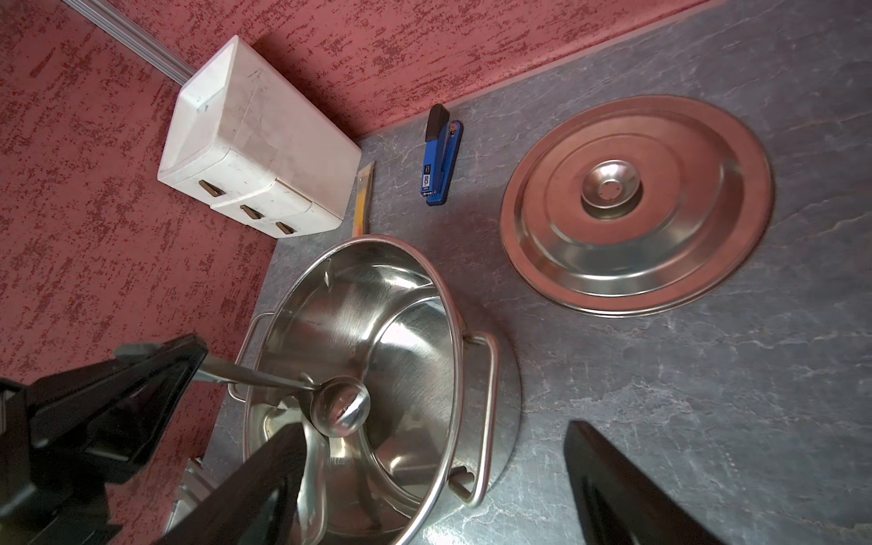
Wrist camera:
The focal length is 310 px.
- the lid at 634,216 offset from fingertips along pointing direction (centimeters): 25.3
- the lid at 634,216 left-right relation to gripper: right
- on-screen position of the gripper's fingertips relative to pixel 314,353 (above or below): below
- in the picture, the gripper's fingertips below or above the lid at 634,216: below
